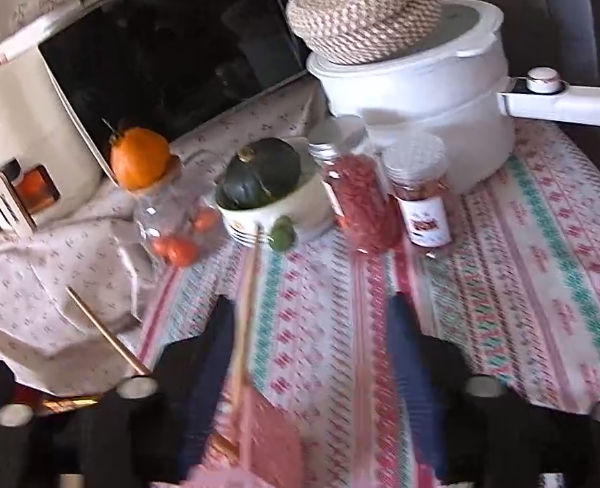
Q: Say which is more distant from the camera: point (498,371) or point (143,84).
A: point (143,84)
Q: Range to point (223,95), in m? Digits only.
A: 0.620
Q: What depth does the camera see point (534,209) at, in m? Digits only.
A: 0.417
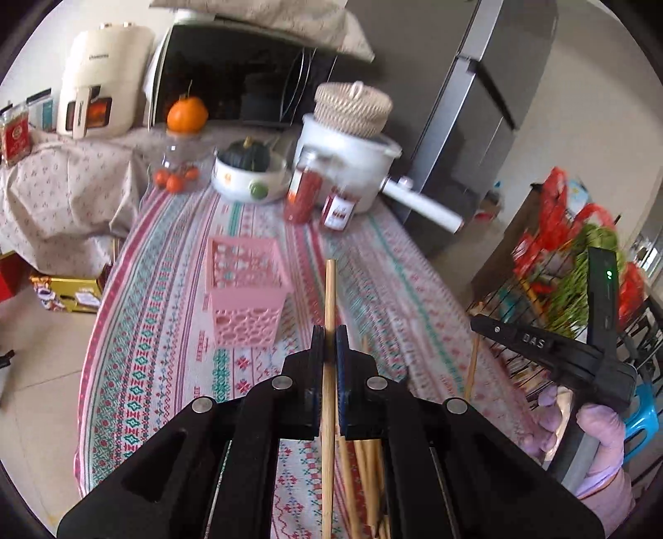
Q: Say which is more distant from the camera: point (410,363) or point (421,227).
A: point (421,227)
Q: Range to point (376,227), in m? Digits only.
A: 0.592
Q: What depth does the camera see point (497,422) at, in m? Digits only.
A: 0.267
